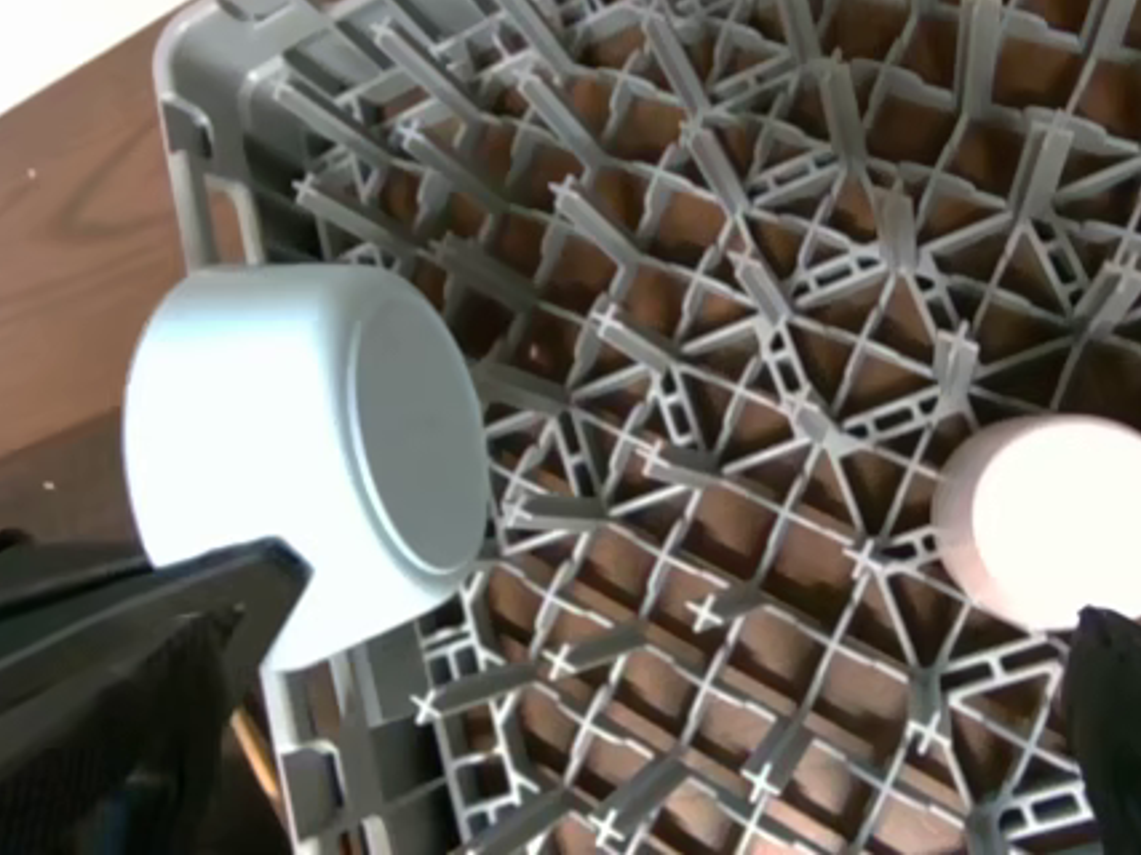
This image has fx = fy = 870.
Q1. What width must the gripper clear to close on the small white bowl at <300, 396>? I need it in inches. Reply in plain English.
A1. roughly 3.8 in

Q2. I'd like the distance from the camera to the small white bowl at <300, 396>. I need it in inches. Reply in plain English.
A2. I'd estimate 7.8 in.

